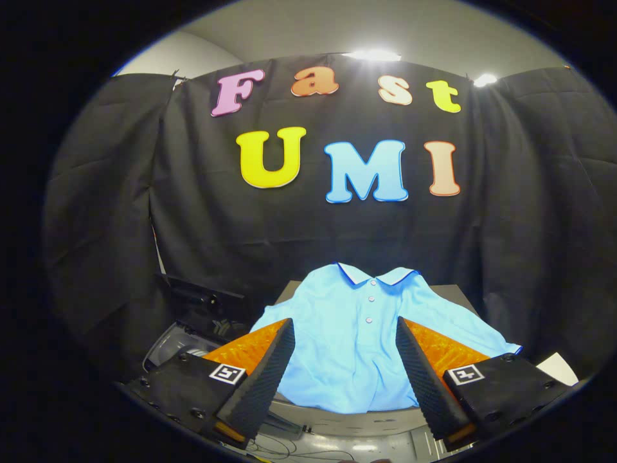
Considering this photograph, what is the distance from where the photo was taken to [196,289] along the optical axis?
0.46 m

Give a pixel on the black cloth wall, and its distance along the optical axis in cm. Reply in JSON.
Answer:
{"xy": [346, 238], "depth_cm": 94.8}

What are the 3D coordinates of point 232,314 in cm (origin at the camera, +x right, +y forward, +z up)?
(-19.0, 44.6, -21.8)

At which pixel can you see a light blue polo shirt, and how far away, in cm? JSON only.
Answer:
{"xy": [352, 341], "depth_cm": 25.5}

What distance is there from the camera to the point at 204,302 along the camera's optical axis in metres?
0.45

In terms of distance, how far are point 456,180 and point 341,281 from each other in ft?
2.75

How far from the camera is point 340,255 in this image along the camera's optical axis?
38.12 inches

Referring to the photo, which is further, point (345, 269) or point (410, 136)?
point (410, 136)

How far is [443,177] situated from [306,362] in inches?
38.48

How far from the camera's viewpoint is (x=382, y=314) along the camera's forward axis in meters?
0.29

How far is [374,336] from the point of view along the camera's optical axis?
0.839ft

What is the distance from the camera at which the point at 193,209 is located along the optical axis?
0.92m

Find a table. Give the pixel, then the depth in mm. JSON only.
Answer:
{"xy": [458, 297], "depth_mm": 335}

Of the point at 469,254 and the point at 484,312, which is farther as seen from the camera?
the point at 469,254

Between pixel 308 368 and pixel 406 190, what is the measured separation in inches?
34.38

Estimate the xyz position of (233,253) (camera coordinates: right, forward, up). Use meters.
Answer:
(-0.375, 0.994, -0.119)

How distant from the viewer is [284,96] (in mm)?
835

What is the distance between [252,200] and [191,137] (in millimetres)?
526

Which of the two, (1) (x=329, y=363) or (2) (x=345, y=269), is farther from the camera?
(2) (x=345, y=269)

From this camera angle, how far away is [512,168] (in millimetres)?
598
